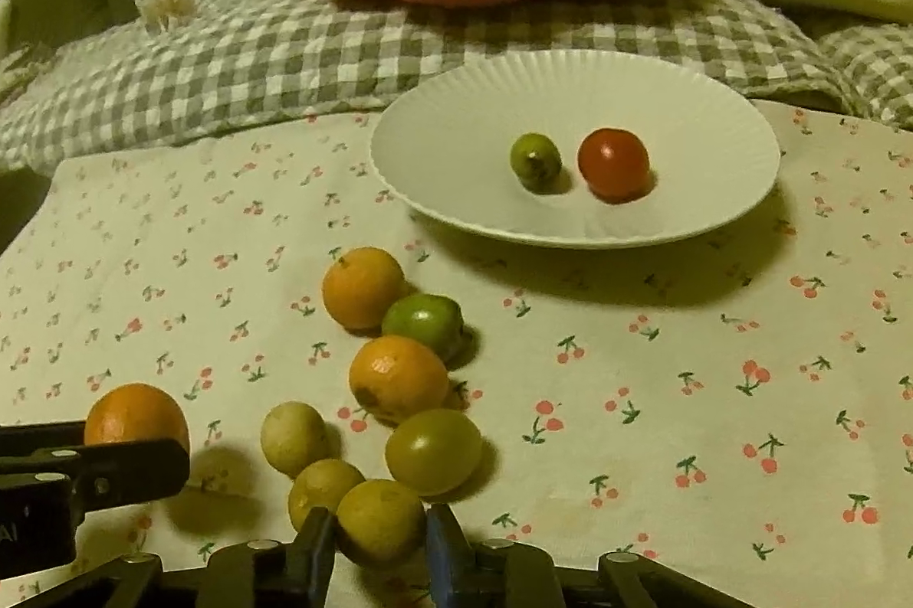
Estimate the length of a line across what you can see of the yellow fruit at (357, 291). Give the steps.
Real size ≈ 3.6 cm
Edges: (335, 321), (388, 253)
Apparent size = √((388 − 335)² + (321 − 253)²) = 86 px
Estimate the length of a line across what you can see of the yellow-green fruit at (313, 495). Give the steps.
Real size ≈ 2.6 cm
Edges: (290, 519), (346, 463)
Apparent size = √((346 − 290)² + (519 − 463)²) = 79 px
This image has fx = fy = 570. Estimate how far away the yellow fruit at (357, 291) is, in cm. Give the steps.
Depth = focal length × real size / apparent size = 570 × 3.6 / 86 = 23.9 cm
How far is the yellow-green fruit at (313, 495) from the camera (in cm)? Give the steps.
Depth = focal length × real size / apparent size = 570 × 2.6 / 79 = 18.8 cm
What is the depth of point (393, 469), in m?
0.185
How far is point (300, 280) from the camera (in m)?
0.274
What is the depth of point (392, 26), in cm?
36.8
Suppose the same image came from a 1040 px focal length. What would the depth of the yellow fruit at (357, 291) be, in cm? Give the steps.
Depth = focal length × real size / apparent size = 1040 × 3.6 / 86 = 43.5 cm
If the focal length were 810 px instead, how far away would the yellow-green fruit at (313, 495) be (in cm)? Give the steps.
Depth = focal length × real size / apparent size = 810 × 2.6 / 79 = 26.7 cm
